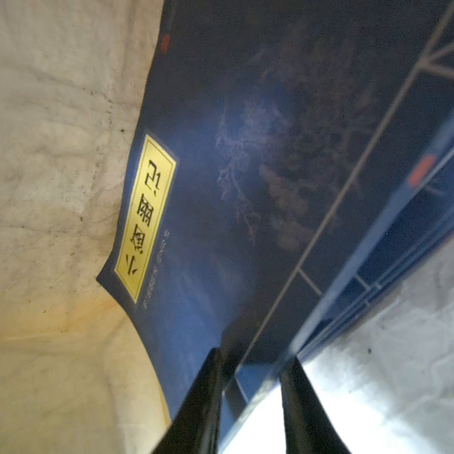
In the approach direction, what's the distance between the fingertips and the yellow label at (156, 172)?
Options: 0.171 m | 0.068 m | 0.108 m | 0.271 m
0.068 m
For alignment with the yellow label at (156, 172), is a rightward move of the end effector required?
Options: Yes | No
No
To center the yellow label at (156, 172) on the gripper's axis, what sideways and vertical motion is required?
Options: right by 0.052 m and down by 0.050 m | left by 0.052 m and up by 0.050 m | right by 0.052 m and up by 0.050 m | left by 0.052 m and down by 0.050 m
left by 0.052 m and up by 0.050 m
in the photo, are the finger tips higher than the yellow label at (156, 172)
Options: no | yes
no
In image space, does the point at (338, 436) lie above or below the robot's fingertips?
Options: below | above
below
